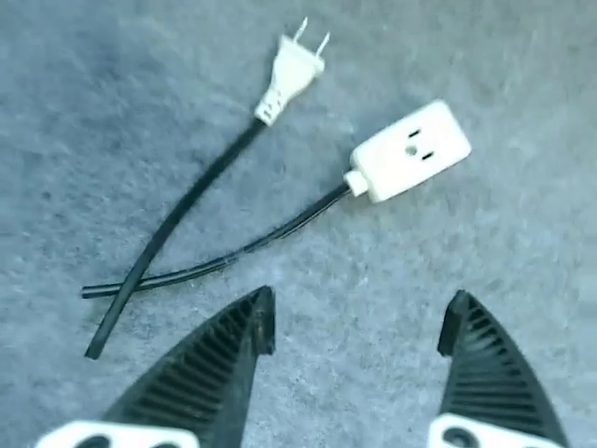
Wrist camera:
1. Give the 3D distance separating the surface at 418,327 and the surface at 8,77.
0.221 m
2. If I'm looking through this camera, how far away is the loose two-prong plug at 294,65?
0.197 m
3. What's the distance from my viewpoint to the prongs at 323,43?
0.209 m
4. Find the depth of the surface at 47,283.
0.185 m
